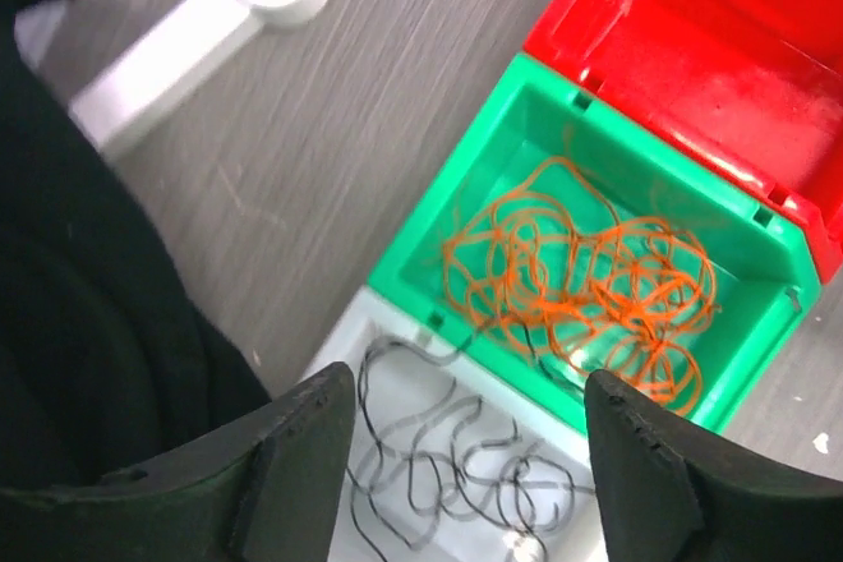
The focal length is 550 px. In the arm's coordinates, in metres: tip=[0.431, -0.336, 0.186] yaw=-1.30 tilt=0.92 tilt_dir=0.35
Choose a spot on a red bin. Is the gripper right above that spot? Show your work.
Red bin: at (797, 88)
Going straight down, the gripper lands at: (491, 359)
Gap right in the picture ≈ 0.162 m
Gap up in the picture ≈ 0.143 m
Picture right, in the arm's axes = (cos(yaw), sin(yaw)) = (cos(-1.30), sin(-1.30)) = (0.267, -0.964)
Picture up, in the arm's axes = (-sin(yaw), cos(yaw)) = (0.964, 0.267)
Move = gap right × picture right + gap up × picture up = 0.162 × (0.267, -0.964) + 0.143 × (0.964, 0.267) = (0.181, -0.118) m
New position = tip + move = (0.431, -0.336) + (0.181, -0.118) = (0.612, -0.454) m
Distance to move = √(0.181² + (-0.118)²) = 0.216 m
Lined up (within 0.02 m)? 0.216 ≥ 0.02, so no
